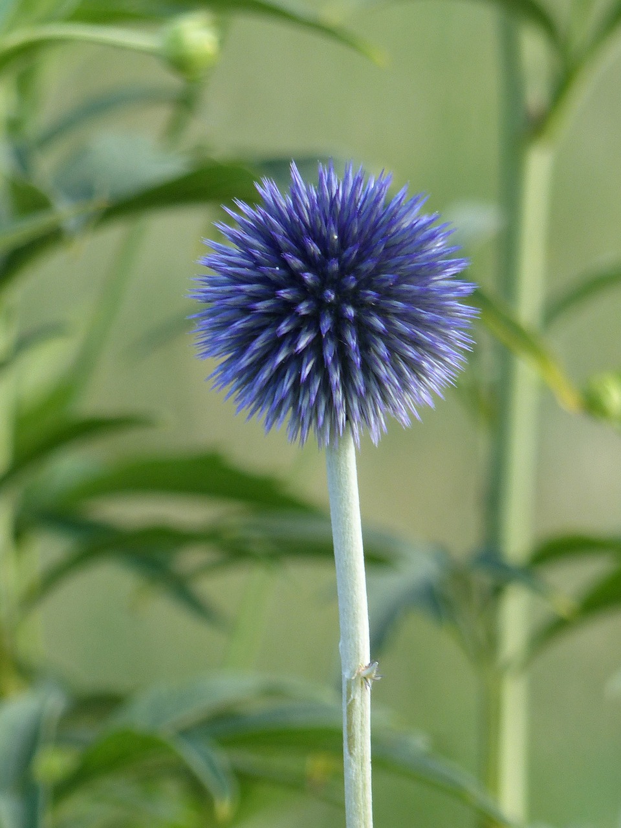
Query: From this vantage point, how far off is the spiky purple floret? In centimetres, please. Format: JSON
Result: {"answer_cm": 19.5}
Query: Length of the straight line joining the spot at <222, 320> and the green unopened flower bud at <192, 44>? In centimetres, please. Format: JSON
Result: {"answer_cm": 7.8}
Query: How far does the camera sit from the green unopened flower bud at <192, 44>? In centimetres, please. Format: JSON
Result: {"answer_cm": 25.6}
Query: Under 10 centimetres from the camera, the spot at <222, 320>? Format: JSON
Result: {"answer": false}
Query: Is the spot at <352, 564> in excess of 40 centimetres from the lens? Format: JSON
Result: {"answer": false}
